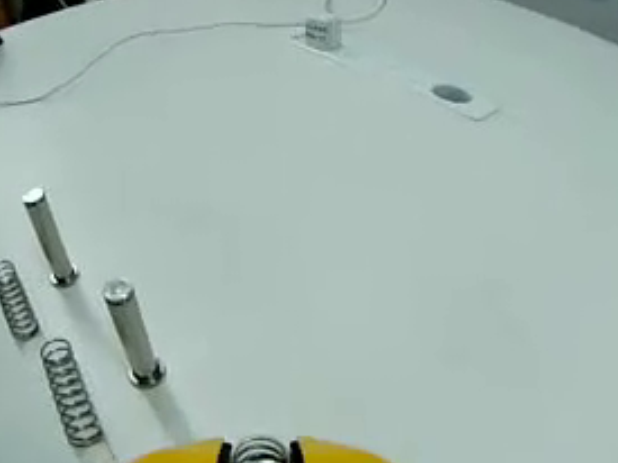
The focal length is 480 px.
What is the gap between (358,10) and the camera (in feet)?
2.209

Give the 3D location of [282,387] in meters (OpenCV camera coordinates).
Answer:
(-0.011, 0.068, 0.197)

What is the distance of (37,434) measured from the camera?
0.165 metres

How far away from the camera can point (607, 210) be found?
12.16 inches

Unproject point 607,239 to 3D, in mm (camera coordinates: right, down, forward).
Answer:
(209, 7, 283)

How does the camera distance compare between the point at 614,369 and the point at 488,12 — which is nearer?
the point at 614,369

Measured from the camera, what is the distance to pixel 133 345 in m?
0.174

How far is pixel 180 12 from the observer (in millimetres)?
654

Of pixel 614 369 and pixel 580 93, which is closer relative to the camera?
pixel 614 369

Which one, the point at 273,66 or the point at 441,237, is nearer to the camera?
the point at 441,237

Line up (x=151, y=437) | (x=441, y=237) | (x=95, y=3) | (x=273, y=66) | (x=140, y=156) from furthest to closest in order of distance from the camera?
1. (x=95, y=3)
2. (x=273, y=66)
3. (x=140, y=156)
4. (x=441, y=237)
5. (x=151, y=437)

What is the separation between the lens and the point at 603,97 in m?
0.488

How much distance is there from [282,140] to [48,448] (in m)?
0.266

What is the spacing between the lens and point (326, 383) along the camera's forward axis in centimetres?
20.0

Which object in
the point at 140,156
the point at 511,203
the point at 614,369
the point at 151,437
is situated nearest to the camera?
the point at 151,437

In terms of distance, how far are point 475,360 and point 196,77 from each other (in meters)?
0.371

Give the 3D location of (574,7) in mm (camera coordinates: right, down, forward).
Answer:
(569, -459, 803)

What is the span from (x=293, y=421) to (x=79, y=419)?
0.090 m

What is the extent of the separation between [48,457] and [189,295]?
108 mm

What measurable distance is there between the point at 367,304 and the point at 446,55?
1.352ft

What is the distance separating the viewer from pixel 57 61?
500 millimetres

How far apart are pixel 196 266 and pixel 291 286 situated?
53 millimetres

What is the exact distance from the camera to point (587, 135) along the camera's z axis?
15.77 inches
